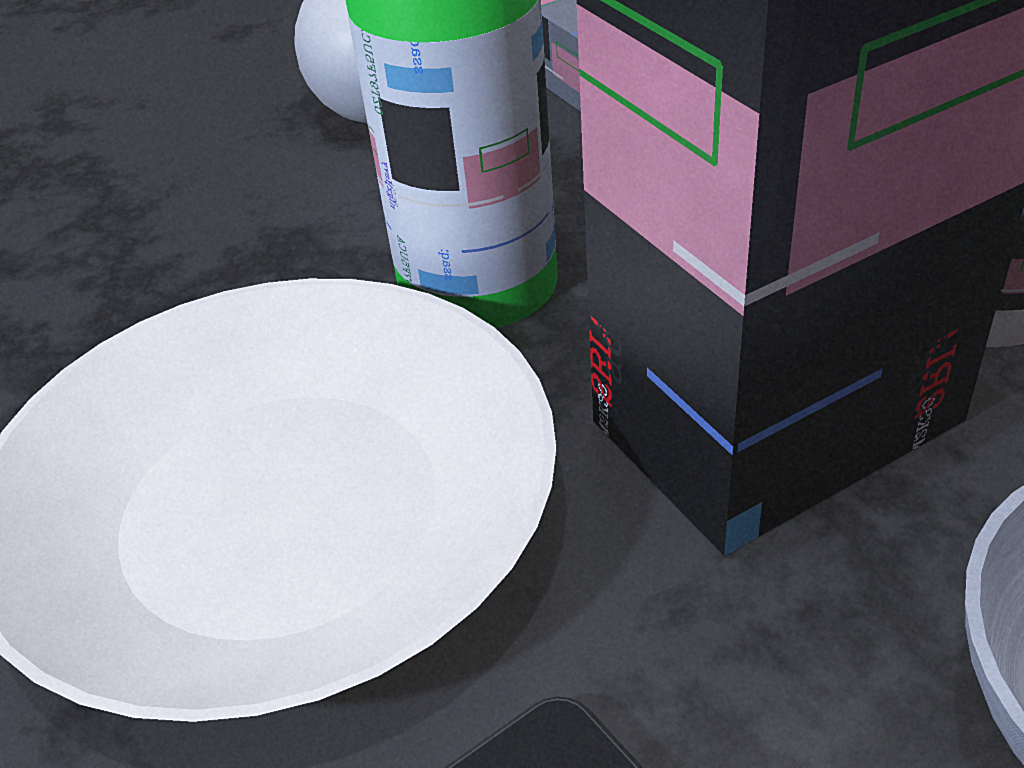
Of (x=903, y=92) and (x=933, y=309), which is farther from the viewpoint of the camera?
(x=933, y=309)

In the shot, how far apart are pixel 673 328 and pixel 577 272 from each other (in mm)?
130

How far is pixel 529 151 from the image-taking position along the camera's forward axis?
1.153ft

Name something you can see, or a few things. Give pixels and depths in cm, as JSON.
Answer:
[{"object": "plate", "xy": [265, 498], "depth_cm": 33.1}]

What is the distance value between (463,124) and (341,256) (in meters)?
0.108

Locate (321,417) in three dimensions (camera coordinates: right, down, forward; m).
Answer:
(-0.060, 0.011, 0.355)

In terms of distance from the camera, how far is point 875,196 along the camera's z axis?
0.821 ft

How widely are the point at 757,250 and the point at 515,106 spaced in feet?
0.404

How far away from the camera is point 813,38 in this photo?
212mm

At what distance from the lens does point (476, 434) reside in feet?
1.092

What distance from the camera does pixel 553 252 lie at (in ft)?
1.282

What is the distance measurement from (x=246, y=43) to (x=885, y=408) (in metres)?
0.392

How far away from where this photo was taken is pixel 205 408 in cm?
35.9

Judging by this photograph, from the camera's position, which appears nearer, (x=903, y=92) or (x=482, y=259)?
(x=903, y=92)

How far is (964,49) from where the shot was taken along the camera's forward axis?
9.35 inches

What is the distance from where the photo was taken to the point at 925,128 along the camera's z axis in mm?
246

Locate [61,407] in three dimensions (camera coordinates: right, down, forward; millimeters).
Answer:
(-136, 7, 342)

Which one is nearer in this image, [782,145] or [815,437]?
[782,145]
